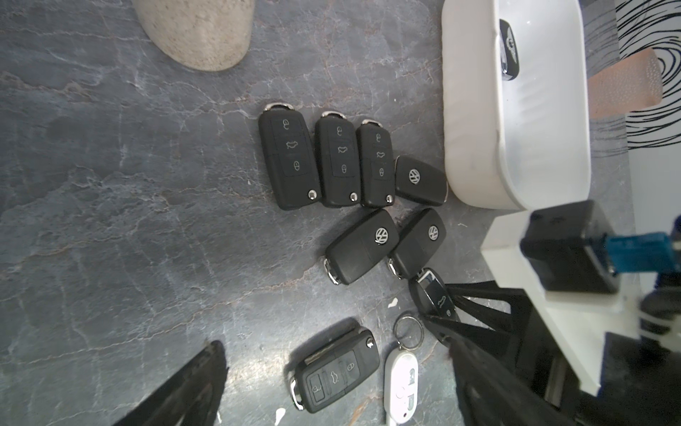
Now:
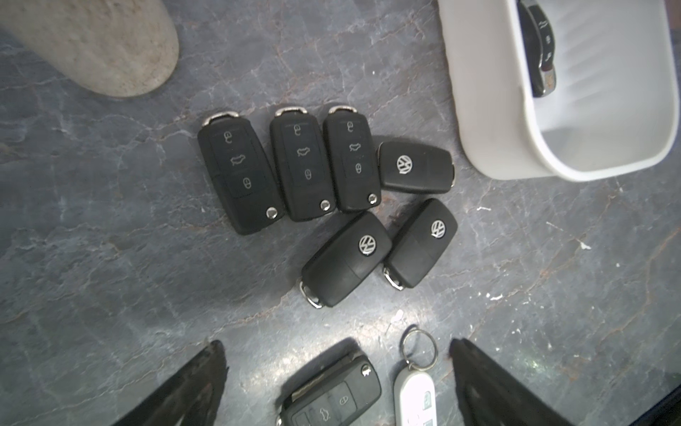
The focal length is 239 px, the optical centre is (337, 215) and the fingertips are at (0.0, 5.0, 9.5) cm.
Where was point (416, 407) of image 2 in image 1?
[403, 382]
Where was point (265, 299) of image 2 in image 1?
[290, 271]
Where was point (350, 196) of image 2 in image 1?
[373, 194]
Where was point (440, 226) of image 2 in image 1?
[435, 231]
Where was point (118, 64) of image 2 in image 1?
[215, 43]
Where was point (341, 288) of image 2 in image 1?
[357, 269]
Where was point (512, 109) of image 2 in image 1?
[490, 146]
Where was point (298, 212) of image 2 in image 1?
[332, 198]
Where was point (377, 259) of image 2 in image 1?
[387, 249]
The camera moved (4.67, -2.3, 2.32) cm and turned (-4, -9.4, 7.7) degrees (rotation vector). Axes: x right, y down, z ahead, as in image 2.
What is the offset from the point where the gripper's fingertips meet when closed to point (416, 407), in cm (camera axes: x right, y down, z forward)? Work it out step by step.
In image 1: (403, 382)
Lens distortion: small
Without the rotation = (403, 382) rotated by (4, 9.4, -7.7) degrees = (465, 356)
Disparity in y = 356 - 407 = -51 px
Pixels from centre = 356 - 215 = 141 px
Depth = (focal length * move down - pixels from centre * move ahead) / disparity = (239 * (-2.3) - 141 * 2.32) / (-51) = (-549.7 - 327.12) / (-51) = -876.82 / (-51) = 17.2 cm
Right of the camera ≈ 5.7 cm
Down from the camera ≈ 13.0 cm
Offset = (right, down, depth) - fingertips = (5.7, 13.0, 17.2) - (0.0, 5.0, 9.5) = (5.7, 8.0, 7.7) cm
Would closing now pinch that exact spot? no
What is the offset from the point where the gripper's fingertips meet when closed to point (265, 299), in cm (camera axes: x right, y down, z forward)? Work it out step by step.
In image 1: (290, 271)
Lens distortion: small
Without the rotation = (290, 271) rotated by (4, 9.4, -7.7) degrees = (337, 256)
Disparity in x = 337 - 265 = 72 px
Pixels from centre = 337 - 337 = 0 px
Depth = (focal length * move right - pixels from centre * move ahead) / disparity = (239 * 4.67 - 0 * 2.32) / 72 = (1116.13 - 0) / 72 = 1116.13 / 72 = 15.5 cm
Right of the camera ≈ -4.8 cm
Down from the camera ≈ 5.1 cm
Offset = (right, down, depth) - fingertips = (-4.8, 5.1, 15.5) - (0.0, 5.0, 9.5) = (-4.8, 0.1, 6.0) cm
Would closing now pinch that exact spot? no
